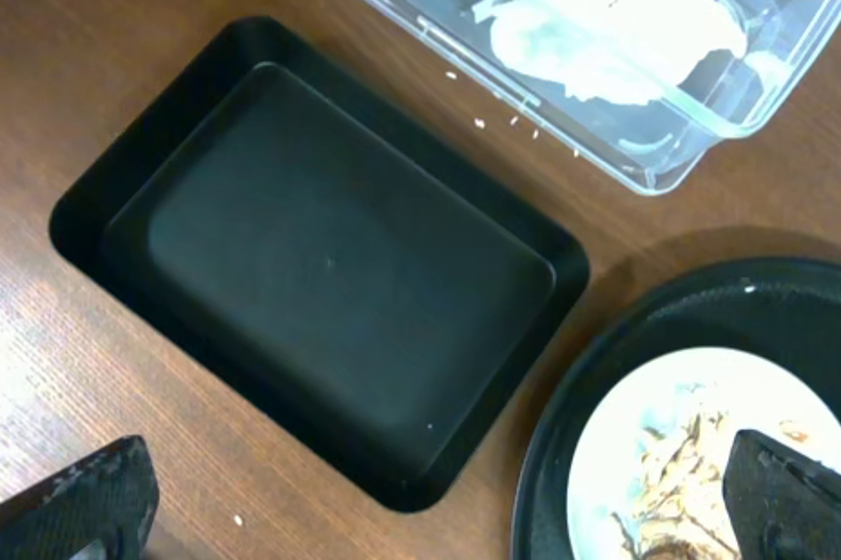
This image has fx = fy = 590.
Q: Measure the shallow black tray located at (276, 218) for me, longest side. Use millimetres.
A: 277mm.
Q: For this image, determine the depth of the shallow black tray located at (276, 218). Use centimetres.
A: Roughly 37.8cm from the viewpoint.
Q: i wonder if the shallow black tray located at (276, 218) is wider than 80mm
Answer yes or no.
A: Yes.
